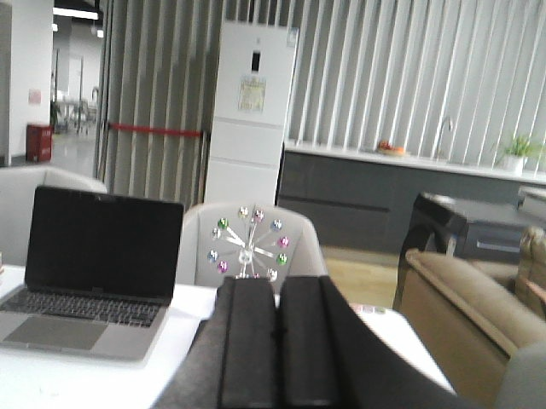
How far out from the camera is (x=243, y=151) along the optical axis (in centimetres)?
343.2

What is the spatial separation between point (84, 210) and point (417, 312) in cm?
130.3

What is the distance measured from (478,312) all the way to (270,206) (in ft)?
2.360

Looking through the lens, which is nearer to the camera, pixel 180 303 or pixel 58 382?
pixel 58 382

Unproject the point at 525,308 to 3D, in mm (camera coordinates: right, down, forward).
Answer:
(749, 335, 1243)

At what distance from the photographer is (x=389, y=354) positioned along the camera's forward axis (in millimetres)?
82

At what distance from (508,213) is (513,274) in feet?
1.708

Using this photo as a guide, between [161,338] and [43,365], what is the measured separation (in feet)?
0.611

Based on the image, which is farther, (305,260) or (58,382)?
(305,260)

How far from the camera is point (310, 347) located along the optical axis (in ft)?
0.297

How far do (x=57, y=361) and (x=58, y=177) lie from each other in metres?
0.745

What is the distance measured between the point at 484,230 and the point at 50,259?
1.663m

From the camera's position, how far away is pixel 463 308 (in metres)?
1.359

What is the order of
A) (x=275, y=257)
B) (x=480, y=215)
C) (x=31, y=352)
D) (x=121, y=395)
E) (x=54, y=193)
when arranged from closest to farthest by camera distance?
1. (x=121, y=395)
2. (x=31, y=352)
3. (x=54, y=193)
4. (x=275, y=257)
5. (x=480, y=215)

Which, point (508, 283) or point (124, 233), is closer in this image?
point (124, 233)

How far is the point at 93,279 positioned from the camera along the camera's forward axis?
86.4cm

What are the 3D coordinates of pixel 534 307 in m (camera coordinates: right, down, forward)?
(0.785, 0.334, 1.261)

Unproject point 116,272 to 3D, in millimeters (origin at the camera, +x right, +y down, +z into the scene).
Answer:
(-315, 158, 864)

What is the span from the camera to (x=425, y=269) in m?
1.663

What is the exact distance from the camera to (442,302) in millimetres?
1486

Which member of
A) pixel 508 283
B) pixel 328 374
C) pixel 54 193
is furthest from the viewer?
pixel 508 283

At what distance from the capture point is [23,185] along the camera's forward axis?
1.231 m

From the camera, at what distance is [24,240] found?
122.6 centimetres
